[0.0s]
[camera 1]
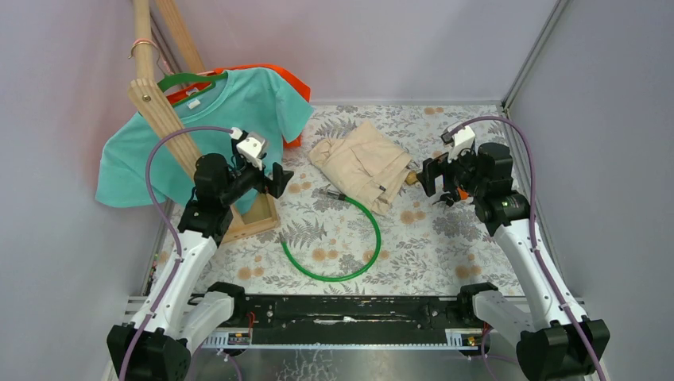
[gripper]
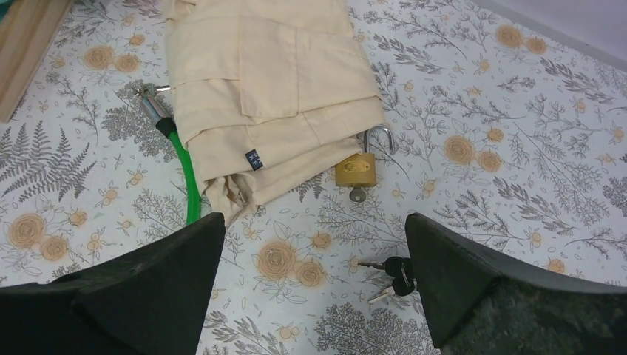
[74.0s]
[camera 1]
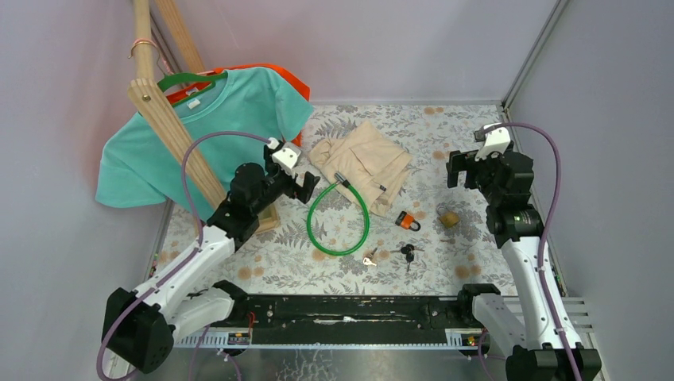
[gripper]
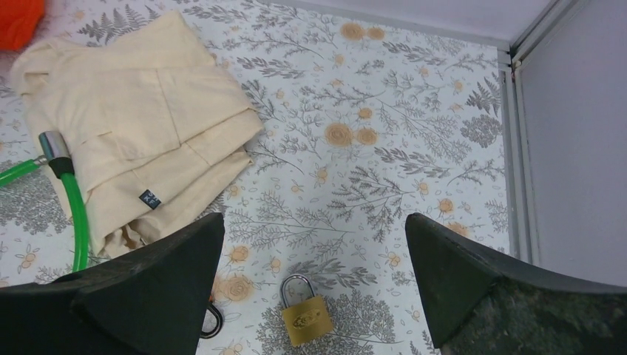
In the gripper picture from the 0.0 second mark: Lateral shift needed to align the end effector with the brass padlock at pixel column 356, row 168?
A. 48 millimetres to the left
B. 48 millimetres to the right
B
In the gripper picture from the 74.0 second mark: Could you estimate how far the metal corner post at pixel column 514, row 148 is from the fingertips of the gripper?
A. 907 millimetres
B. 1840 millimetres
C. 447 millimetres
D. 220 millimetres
C
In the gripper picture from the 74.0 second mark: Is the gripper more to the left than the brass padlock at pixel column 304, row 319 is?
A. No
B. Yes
A
